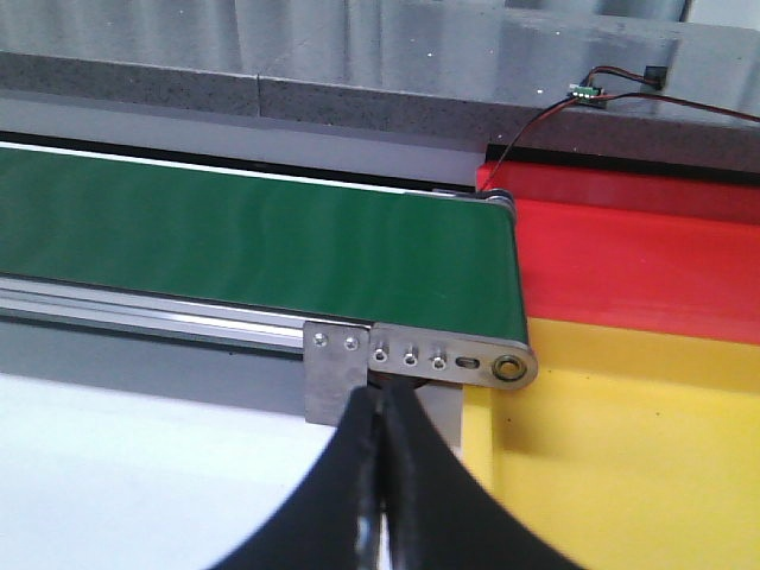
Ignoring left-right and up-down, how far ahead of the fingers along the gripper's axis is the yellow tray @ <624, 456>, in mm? 160 millimeters
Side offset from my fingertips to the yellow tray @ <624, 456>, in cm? Right 12.6 centimeters
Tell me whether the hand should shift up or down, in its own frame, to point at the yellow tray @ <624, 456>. Down
